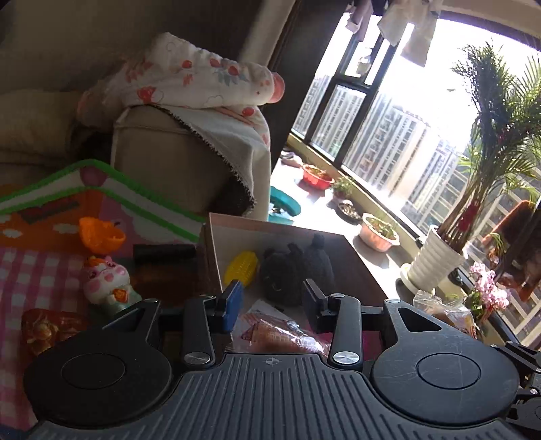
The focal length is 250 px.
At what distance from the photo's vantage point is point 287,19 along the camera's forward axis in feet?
1.875

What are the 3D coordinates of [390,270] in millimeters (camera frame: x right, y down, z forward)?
(843, 332, 1628)

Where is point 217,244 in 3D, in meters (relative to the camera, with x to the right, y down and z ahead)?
(-0.062, 0.024, 0.287)

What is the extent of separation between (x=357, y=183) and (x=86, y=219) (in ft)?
8.148

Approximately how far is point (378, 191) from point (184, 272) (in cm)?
242.2

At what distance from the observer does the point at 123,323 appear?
72mm

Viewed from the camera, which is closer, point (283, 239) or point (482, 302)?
point (283, 239)

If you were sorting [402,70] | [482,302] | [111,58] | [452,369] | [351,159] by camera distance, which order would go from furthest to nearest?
[351,159] > [402,70] > [482,302] > [111,58] > [452,369]

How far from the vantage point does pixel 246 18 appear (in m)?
0.572

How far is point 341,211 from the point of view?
2.143 m

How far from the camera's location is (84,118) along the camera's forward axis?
35.0cm

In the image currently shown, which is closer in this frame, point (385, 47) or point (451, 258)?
point (451, 258)

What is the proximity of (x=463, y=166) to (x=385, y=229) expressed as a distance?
928 mm

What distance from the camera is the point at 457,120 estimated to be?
1.611 meters

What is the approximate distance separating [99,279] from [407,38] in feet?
7.709

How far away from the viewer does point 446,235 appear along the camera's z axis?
1.311 metres

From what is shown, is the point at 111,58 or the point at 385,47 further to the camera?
the point at 385,47

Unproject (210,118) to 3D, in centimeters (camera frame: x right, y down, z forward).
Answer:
(-9.9, -17.0, 37.8)

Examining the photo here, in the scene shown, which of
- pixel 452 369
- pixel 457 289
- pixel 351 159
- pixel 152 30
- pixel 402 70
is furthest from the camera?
pixel 351 159

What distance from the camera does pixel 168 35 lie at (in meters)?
0.339

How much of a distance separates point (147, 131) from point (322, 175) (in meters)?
2.310

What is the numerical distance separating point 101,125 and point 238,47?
46.0cm

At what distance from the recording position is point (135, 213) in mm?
315
